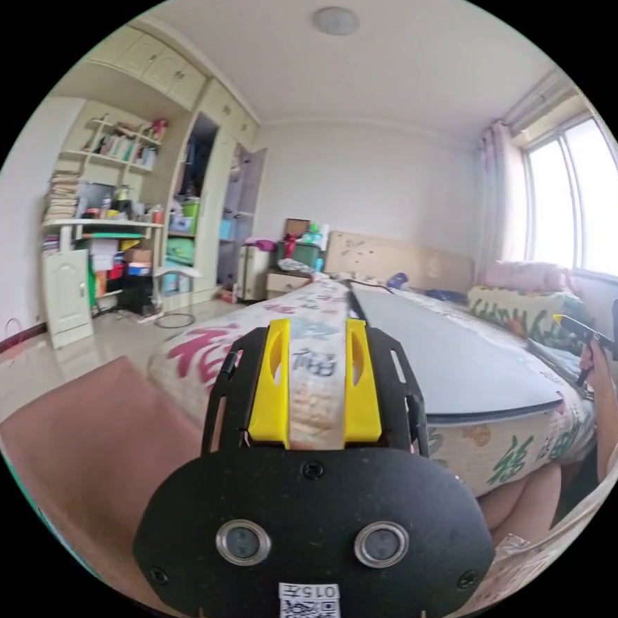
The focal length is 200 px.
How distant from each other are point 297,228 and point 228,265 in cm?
142.2

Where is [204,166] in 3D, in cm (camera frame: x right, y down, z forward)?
(-156.6, -210.5, 221.5)

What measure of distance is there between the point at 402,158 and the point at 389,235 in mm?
1542

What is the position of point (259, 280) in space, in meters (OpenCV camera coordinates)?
(-0.790, -0.454, 3.047)

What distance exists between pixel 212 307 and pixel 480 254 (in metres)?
4.246

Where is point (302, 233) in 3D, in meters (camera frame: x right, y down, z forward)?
(-0.110, -1.204, 3.009)

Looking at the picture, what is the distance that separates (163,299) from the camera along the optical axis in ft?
7.086

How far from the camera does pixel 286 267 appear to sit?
108.06 inches

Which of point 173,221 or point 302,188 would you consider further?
point 302,188

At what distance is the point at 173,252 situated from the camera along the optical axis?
219.5cm

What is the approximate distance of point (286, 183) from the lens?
3.082 m

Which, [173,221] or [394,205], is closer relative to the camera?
[173,221]

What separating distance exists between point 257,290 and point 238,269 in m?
0.458

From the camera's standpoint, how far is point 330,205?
10.049 ft

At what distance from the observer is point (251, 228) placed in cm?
324.5

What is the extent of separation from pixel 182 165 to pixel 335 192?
7.887ft

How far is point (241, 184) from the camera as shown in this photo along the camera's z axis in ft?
10.345

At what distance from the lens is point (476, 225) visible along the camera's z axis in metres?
2.379

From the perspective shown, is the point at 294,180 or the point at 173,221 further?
the point at 294,180

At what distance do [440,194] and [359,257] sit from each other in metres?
1.950
